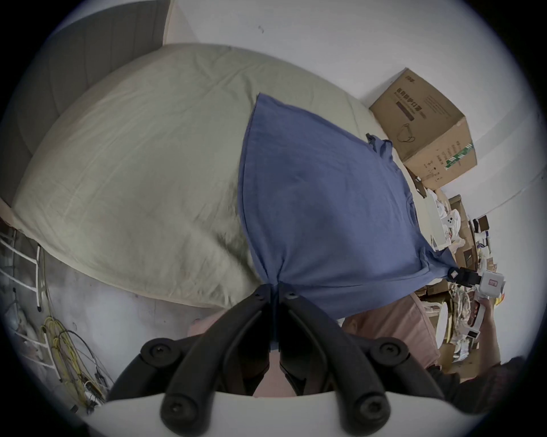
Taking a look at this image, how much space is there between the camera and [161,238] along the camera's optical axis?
0.560ft

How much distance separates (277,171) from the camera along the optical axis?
10.74 inches

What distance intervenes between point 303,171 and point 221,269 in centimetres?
22.1

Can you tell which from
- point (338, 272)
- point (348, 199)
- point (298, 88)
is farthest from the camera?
point (298, 88)

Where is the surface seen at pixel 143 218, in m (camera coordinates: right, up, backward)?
(-0.171, 0.002, -0.168)

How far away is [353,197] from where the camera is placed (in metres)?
0.33

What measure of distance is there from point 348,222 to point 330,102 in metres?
0.57

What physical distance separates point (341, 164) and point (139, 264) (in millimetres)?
425

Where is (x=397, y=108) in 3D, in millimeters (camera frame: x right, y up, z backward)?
(799, 717, -676)

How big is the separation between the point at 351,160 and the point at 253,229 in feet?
1.07

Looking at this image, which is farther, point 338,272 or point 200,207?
point 338,272

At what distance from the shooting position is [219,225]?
0.680 ft

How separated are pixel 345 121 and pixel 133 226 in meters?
0.70

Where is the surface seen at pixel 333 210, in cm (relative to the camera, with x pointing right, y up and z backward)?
(10.8, 1.6, -28.0)

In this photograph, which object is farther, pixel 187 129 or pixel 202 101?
pixel 202 101

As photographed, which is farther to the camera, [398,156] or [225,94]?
[398,156]

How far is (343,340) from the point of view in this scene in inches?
1.98

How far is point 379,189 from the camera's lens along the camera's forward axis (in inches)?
15.26

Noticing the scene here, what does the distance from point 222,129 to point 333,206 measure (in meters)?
0.26

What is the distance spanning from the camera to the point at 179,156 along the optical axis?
0.22m

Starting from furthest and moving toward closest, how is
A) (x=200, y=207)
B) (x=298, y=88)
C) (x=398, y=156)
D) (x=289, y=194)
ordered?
(x=398, y=156) → (x=298, y=88) → (x=289, y=194) → (x=200, y=207)

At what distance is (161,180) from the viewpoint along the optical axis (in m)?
0.20

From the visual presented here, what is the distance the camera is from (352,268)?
242mm
